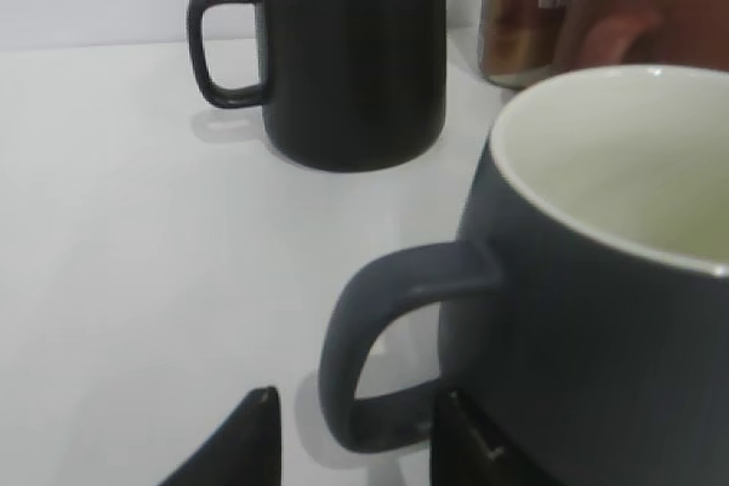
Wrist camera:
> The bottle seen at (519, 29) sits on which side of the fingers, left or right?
right
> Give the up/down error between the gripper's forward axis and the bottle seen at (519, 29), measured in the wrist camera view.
up 7.8 cm
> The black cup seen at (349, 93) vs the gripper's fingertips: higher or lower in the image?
higher
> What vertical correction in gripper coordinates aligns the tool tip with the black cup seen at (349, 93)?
up 5.2 cm
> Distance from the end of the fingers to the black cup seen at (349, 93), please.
~16.6 cm
